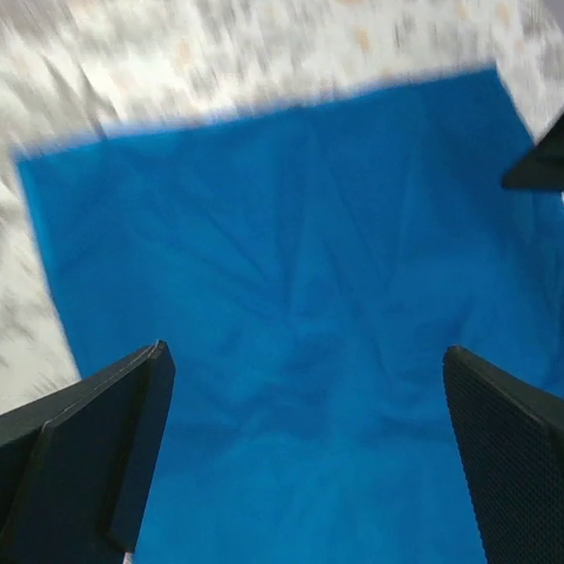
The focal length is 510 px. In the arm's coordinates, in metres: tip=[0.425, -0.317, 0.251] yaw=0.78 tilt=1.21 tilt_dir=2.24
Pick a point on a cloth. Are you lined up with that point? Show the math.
Cloth: at (307, 241)
Spot straight below the gripper: (208, 411)
Gap right in the picture ≈ 0.071 m
Gap up in the picture ≈ 0.138 m
Picture right, in the arm's axes = (cos(yaw), sin(yaw)) = (cos(0.78), sin(0.78)) = (0.711, 0.703)
Picture up, in the arm's axes = (-sin(yaw), cos(yaw)) = (-0.703, 0.711)
Move = gap right × picture right + gap up × picture up = 0.071 × (0.711, 0.703) + 0.138 × (-0.703, 0.711) = (-0.047, 0.148) m
New position = tip + move = (0.425, -0.317) + (-0.047, 0.148) = (0.378, -0.169) m
Length of the move = √((-0.047)² + 0.148²) = 0.155 m
Lined up (within 0.02 m)? 0.155 ≥ 0.02, so no
